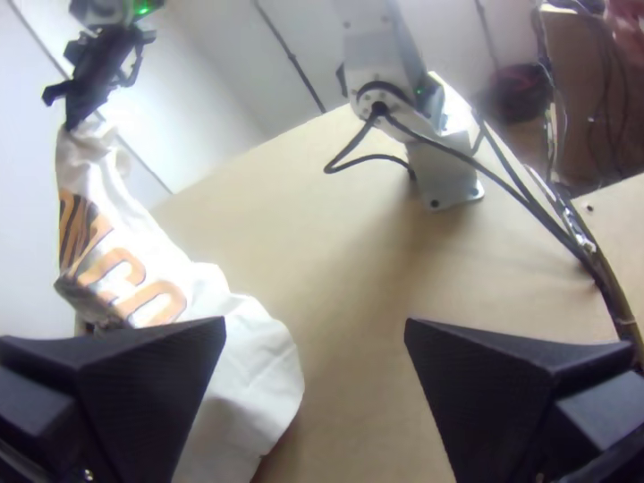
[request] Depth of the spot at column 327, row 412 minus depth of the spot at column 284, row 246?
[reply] -13.8 cm
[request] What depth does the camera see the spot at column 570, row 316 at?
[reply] 15.4 cm
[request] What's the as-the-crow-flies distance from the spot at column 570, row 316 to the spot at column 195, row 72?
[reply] 174.1 cm
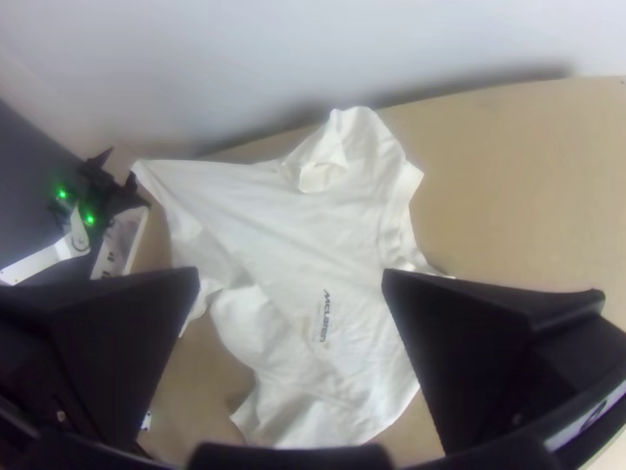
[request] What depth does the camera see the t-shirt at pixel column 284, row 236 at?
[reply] 46.9 cm
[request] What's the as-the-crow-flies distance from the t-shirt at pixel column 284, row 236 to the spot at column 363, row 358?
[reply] 22.5 cm
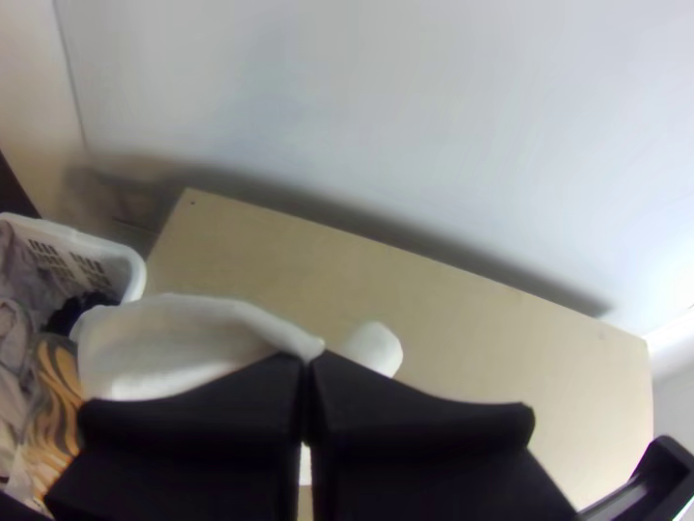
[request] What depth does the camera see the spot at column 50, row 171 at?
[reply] 67.7 cm
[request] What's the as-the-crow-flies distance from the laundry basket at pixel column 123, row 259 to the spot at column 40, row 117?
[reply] 58.6 cm
